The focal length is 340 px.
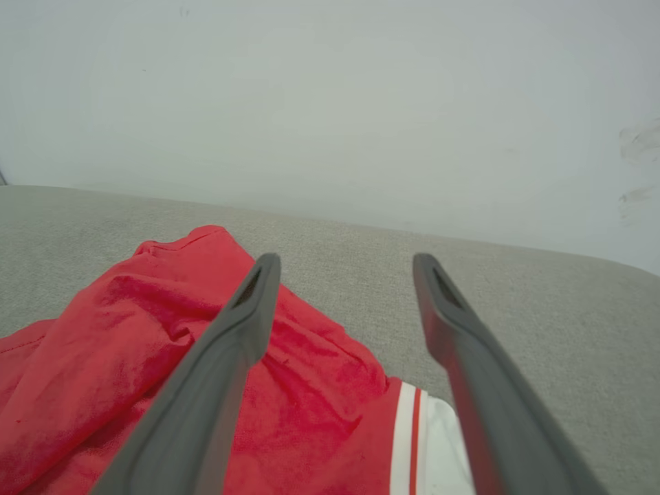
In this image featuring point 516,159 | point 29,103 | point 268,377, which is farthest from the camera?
point 29,103

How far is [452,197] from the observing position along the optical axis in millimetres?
589

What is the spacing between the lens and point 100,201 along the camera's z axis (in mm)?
517

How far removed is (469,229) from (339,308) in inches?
15.89

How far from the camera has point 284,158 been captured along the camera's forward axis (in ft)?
2.086

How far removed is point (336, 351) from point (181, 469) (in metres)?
0.190

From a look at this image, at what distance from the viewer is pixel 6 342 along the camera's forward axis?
9.61 inches

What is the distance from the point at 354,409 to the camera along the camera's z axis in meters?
0.212

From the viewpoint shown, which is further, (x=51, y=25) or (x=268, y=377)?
(x=51, y=25)

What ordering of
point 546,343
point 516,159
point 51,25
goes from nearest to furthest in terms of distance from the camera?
1. point 546,343
2. point 516,159
3. point 51,25

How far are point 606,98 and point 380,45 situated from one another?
1.096 feet

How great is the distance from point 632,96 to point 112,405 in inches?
26.73

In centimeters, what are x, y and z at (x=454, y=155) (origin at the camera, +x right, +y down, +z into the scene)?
(20.7, -15.4, 55.0)

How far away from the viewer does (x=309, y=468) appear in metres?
0.183

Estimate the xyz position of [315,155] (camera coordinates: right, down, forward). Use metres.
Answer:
(-0.027, -0.169, 0.616)

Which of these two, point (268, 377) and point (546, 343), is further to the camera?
point (546, 343)

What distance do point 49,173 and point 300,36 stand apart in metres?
0.744

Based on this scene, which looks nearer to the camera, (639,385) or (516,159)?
(639,385)

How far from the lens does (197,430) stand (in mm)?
61

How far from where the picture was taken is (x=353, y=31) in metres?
0.496

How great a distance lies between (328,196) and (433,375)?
45.6cm

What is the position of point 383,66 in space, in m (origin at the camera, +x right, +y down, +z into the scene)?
(0.082, -0.280, 0.509)

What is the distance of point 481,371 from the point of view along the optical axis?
0.223 ft
